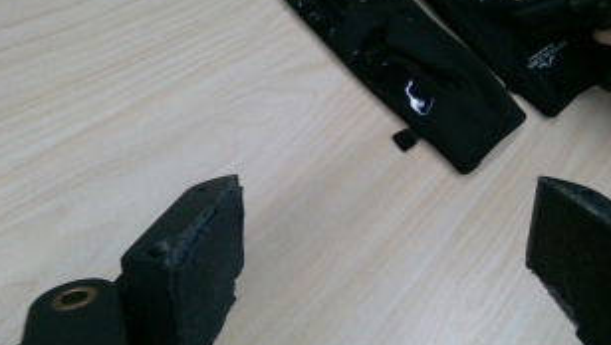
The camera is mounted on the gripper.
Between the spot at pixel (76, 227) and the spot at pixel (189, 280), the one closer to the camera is the spot at pixel (189, 280).
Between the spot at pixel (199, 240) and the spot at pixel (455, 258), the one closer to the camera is the spot at pixel (199, 240).
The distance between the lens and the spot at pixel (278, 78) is 0.284 metres.
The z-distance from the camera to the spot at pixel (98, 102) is 0.248 metres.
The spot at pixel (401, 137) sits 0.283 metres from the camera.
